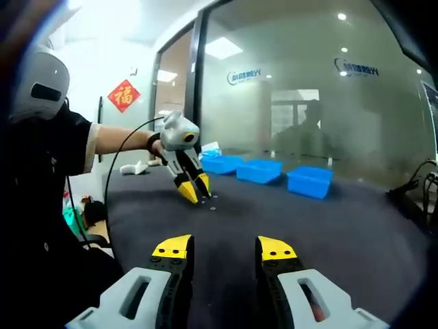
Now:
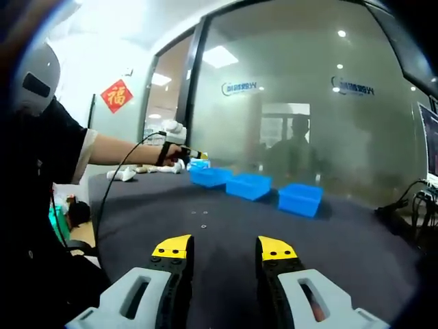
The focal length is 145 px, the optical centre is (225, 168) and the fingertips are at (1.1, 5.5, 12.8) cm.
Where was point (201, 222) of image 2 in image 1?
[211, 205]
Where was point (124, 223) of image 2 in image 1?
[135, 214]
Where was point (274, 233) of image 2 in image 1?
[283, 219]
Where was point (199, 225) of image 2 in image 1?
[208, 208]
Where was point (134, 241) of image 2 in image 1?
[145, 231]
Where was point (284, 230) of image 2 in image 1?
[293, 214]
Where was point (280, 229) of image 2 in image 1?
[289, 213]
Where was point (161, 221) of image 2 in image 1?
[171, 210]
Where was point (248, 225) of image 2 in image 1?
[257, 207]
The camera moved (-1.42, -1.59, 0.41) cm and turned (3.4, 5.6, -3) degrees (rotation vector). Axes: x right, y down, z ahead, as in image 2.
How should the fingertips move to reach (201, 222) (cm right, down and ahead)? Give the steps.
Match in image 1: (211, 205)
Lens distortion: small
Corrected for the turn = (211, 205) rotated by (-3.4, -5.6, 3) degrees = (194, 214)
Shift in y = 214 − 222 = -8 px, too small to triangulate
Depth ≈ 28.4 cm
Right of the camera ≈ -5.0 cm
Down from the camera ≈ 11.1 cm
Offset = (right, down, depth) − fingertips = (-5.0, 11.1, 28.4) − (1.1, 5.5, 12.8) = (-6.1, 5.6, 15.6) cm
Would closing now pinch that exact spot? no
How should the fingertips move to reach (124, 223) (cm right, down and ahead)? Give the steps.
Match in image 1: (135, 214)
Lens distortion: too large to triangulate
Depth ≈ 22.1 cm
Right of the camera ≈ -20.0 cm
Down from the camera ≈ 10.7 cm
Offset = (right, down, depth) − fingertips = (-20.0, 10.7, 22.1) − (1.1, 5.5, 12.8) = (-21.1, 5.2, 9.3) cm
Would closing now pinch that exact spot? no
